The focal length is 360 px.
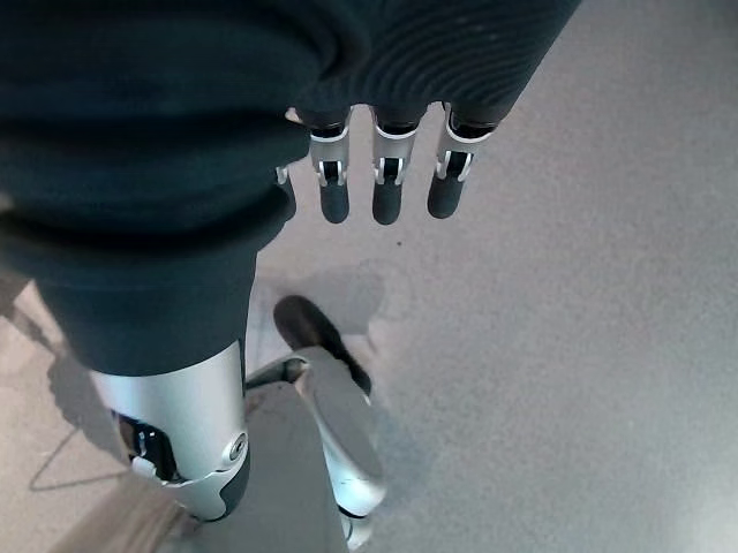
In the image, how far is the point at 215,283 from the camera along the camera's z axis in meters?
0.07

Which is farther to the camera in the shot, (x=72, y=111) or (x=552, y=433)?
(x=552, y=433)

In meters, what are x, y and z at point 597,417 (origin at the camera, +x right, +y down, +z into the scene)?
(0.366, 0.186, 0.542)

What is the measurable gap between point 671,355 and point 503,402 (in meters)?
0.26

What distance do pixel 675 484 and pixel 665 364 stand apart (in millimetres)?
176

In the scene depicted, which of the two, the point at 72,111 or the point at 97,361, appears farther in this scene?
the point at 97,361

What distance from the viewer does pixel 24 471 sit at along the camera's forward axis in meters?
0.56

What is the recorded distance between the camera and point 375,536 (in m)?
0.54

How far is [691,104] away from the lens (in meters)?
0.58

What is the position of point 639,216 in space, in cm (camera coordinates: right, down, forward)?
(44.8, -11.9, 56.8)

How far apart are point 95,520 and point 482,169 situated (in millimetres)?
608

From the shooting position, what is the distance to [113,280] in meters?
0.06

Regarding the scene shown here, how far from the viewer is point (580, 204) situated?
1.876 feet

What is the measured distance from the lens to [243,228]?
0.227 feet

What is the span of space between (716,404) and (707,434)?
0.154 feet

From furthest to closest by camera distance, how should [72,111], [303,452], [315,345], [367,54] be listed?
[315,345] → [303,452] → [367,54] → [72,111]

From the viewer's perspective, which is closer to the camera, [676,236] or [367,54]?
[367,54]

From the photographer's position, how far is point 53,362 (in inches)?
22.28

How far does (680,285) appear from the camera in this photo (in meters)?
0.56

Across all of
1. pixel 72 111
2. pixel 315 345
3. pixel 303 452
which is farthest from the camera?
pixel 315 345

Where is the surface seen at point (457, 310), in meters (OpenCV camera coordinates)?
(0.164, 0.028, 0.563)

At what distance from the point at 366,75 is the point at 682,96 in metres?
0.79

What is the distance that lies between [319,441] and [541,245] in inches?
19.39
